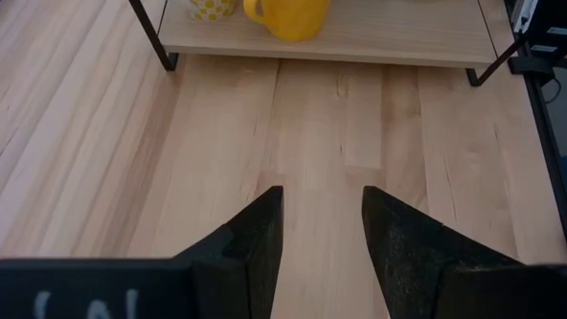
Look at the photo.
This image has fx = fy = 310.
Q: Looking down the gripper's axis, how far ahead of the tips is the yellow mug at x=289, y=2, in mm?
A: 243
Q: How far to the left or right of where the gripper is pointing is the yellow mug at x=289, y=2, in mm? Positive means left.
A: 21
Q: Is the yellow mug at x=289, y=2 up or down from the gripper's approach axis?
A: up
